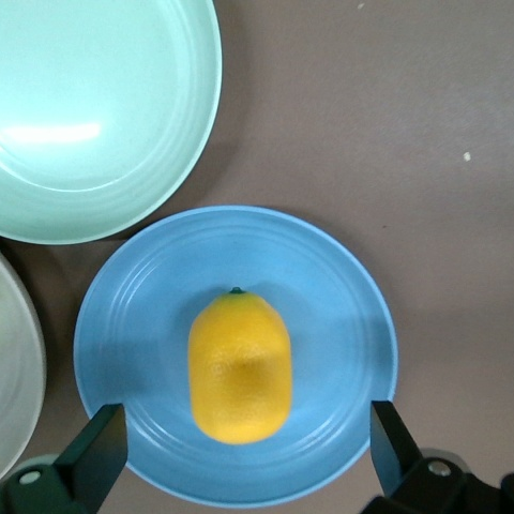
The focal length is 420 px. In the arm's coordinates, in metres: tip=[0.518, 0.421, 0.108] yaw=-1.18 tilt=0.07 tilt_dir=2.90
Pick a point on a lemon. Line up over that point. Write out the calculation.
Lemon: pixel (238, 348)
Spot straight below the gripper: (257, 360)
Offset right in the image ≈ -0.009 m
Offset up in the image ≈ 0.006 m
Image right, in the arm's axes = (cos(yaw), sin(yaw)) = (cos(-1.18), sin(-1.18)) = (0.381, -0.925)
Image up, in the arm's axes = (-sin(yaw), cos(yaw)) = (0.925, 0.381)
Move = offset right × image right + offset up × image up = -0.009 × (0.381, -0.925) + 0.006 × (0.925, 0.381) = (0.002, 0.011) m
New position = tip + move = (0.518, 0.421) + (0.002, 0.011) = (0.520, 0.432) m
Length of the move = √(0.002² + 0.011²) = 0.011 m
Lined up before the move (within 0.02 m)? 0.011 < 0.02, so yes
